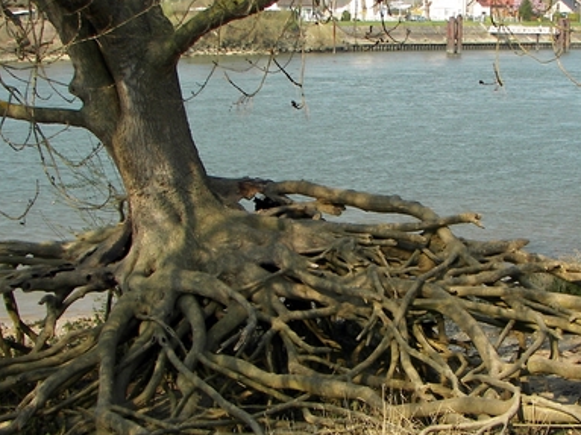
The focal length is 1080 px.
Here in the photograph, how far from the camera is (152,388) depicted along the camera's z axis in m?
6.59

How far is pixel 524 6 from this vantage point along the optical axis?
598 cm

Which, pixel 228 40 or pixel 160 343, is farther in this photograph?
pixel 228 40

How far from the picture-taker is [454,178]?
20936mm

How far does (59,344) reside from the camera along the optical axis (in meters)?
7.27

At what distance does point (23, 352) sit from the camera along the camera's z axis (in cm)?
818

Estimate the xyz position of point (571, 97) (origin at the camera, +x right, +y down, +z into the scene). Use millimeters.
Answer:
(9501, -4058, 36059)

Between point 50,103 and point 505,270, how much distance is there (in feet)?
65.9

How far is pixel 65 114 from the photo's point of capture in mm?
7436

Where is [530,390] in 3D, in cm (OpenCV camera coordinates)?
(151, 109, 677)

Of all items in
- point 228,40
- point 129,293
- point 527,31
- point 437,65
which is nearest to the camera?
point 129,293

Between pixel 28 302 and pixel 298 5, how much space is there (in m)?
7.52

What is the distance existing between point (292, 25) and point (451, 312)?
2.33 metres

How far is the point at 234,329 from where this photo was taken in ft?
22.7

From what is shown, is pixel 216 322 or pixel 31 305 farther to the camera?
pixel 31 305

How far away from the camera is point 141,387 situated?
23.0 ft

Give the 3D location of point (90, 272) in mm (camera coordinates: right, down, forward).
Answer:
(-1368, 372, 7557)

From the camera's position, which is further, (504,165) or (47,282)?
(504,165)

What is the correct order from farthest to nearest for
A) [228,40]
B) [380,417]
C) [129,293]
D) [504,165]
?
[504,165], [228,40], [129,293], [380,417]

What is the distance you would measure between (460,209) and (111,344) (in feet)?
39.6

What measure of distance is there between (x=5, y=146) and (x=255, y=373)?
1671cm

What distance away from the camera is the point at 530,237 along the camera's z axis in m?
16.3

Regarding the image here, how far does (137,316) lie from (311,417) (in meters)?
1.49
